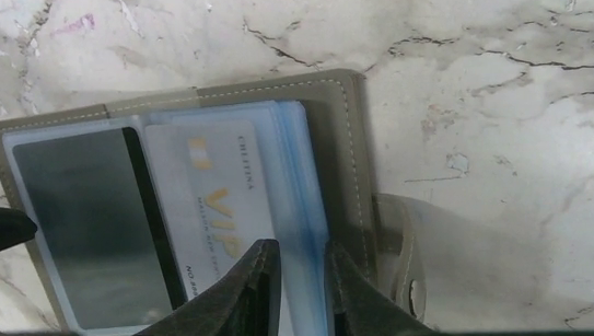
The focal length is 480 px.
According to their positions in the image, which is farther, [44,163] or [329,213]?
[44,163]

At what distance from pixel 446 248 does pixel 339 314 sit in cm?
7.5

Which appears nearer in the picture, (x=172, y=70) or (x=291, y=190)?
(x=291, y=190)

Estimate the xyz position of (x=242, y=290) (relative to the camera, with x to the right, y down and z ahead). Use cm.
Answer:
(-1.1, 2.6, 9.8)

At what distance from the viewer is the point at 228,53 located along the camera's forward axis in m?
0.165

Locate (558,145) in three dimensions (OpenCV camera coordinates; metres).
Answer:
(0.072, -0.006, 0.127)

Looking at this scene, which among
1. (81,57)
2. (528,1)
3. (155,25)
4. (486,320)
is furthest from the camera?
(81,57)

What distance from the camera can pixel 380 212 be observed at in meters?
0.157

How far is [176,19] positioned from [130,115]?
4.0 cm

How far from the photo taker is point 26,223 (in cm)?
18.0

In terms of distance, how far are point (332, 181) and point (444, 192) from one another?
1.44 inches

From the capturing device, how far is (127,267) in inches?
7.76

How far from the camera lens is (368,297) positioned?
3.68 inches

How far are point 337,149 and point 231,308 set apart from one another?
0.078m

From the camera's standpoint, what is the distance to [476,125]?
0.444 feet

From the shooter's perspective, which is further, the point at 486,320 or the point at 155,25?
the point at 155,25

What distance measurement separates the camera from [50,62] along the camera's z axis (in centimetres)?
20.5

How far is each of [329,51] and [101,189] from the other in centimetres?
10.6

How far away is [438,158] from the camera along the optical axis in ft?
0.470

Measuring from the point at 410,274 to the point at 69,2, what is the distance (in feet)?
0.540

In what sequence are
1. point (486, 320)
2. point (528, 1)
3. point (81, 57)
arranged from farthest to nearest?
point (81, 57), point (486, 320), point (528, 1)

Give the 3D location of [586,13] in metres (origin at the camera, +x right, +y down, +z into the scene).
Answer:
(0.072, -0.038, 0.116)

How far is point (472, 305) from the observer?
5.98 inches
